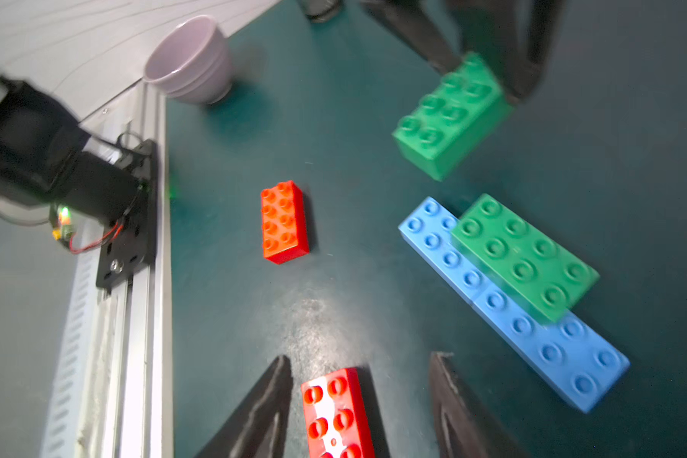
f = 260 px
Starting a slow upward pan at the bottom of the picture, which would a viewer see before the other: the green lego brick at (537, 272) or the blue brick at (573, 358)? the blue brick
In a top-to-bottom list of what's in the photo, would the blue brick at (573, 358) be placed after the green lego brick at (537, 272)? yes
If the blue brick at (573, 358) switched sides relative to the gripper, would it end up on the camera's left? yes
